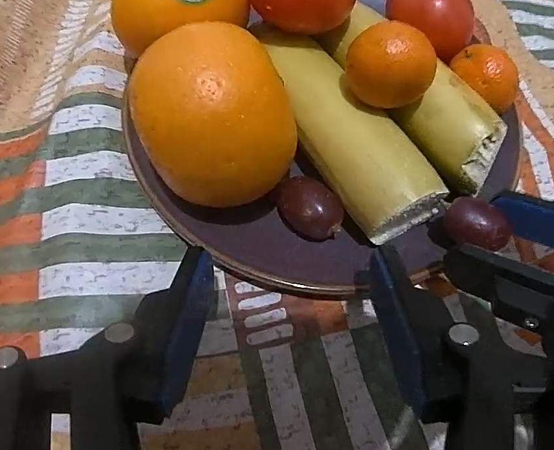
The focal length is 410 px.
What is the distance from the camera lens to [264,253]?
0.150m

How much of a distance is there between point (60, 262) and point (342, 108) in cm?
12.4

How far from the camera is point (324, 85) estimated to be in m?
0.153

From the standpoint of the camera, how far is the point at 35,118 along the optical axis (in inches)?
6.75

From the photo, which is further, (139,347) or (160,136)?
(160,136)

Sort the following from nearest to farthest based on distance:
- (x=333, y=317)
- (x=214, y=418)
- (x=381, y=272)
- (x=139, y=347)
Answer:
(x=139, y=347) → (x=381, y=272) → (x=214, y=418) → (x=333, y=317)

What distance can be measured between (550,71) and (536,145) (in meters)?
0.071

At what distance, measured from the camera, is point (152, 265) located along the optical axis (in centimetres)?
14.6

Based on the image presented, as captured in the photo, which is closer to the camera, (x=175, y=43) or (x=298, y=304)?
(x=175, y=43)

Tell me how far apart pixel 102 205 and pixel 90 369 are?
0.092 meters

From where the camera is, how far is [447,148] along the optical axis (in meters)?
0.148

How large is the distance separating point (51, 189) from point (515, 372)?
0.169 meters

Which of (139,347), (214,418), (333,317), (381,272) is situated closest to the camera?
(139,347)

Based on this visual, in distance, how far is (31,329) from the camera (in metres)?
0.131

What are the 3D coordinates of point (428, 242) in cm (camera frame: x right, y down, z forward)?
(6.0, 0.8, 15.4)

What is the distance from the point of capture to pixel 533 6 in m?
0.239

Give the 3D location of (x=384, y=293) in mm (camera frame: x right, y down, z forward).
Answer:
(28, 19, 103)

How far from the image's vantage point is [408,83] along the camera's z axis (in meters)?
0.132

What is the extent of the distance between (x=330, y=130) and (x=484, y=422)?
11.6 cm

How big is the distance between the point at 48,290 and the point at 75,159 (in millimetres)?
56

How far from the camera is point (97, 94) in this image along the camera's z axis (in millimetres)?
164

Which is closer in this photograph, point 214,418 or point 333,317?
point 214,418

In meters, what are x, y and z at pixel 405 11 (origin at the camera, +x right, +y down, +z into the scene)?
(0.062, -0.101, 0.167)
